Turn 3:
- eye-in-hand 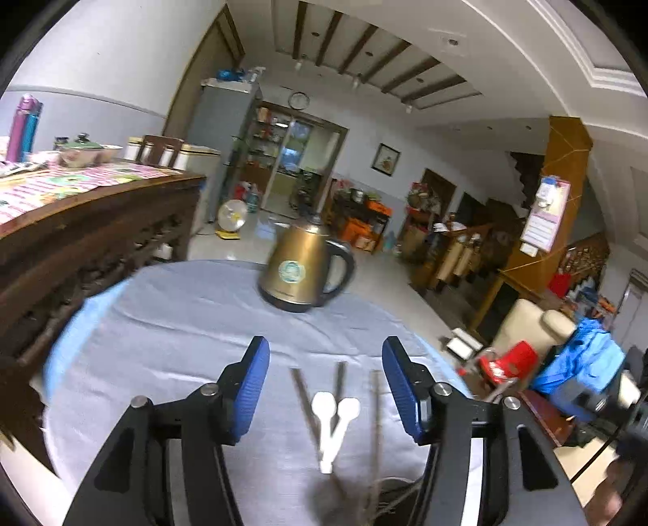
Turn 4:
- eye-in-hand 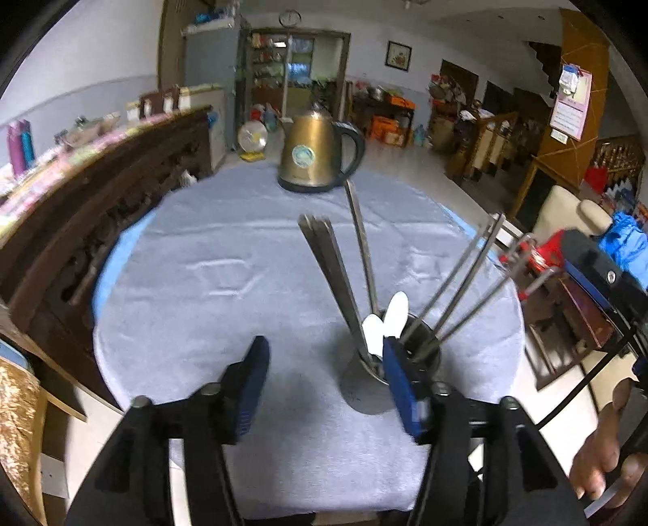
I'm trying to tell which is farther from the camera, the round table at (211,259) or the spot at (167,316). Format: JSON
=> {"value": "round table at (211,259)"}
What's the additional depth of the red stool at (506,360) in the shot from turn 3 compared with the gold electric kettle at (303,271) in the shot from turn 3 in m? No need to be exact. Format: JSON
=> {"value_m": 0.8}
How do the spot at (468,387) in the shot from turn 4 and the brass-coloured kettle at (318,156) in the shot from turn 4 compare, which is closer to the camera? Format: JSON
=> {"value": "spot at (468,387) in the shot from turn 4"}
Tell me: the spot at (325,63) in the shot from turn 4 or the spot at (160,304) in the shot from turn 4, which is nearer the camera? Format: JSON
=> {"value": "spot at (160,304) in the shot from turn 4"}
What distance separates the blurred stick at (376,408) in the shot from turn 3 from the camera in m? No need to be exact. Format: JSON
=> {"value_m": 0.4}
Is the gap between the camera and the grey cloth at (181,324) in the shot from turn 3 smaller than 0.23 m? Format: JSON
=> {"value": false}
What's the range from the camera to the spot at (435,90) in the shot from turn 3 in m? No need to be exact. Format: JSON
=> {"value_m": 2.4}
